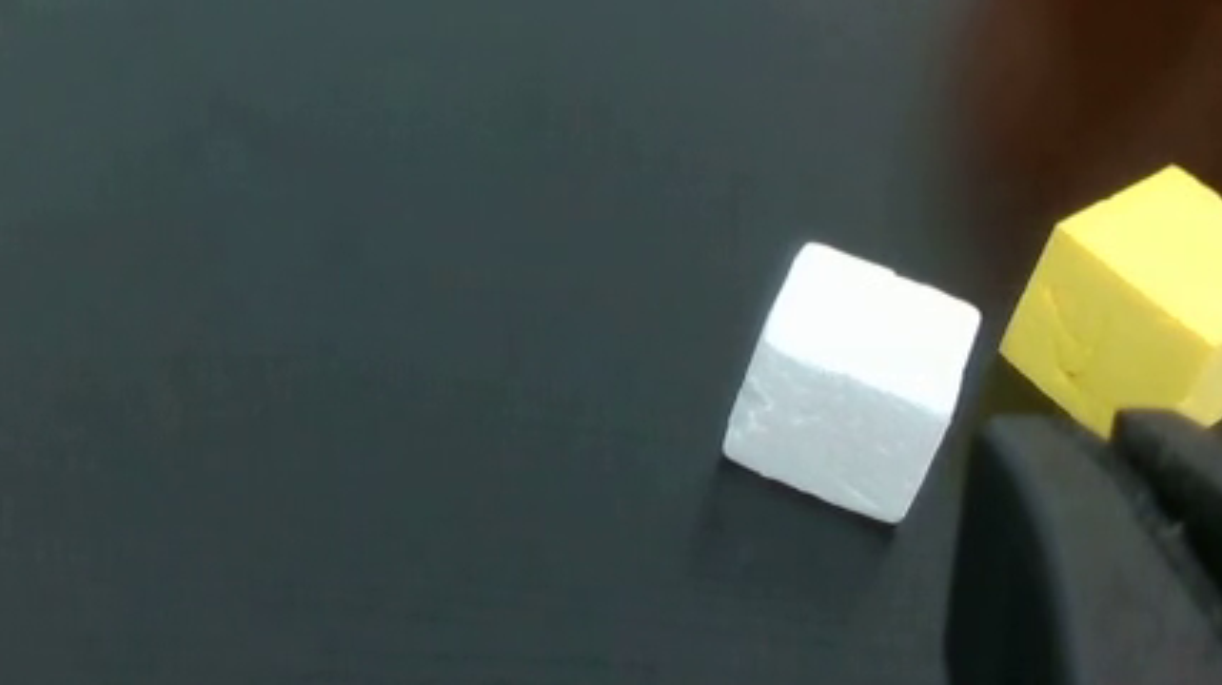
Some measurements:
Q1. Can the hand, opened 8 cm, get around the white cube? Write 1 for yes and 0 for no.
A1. 1

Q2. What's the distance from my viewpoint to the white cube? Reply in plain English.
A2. The scene depth at the white cube is 31.9 cm.

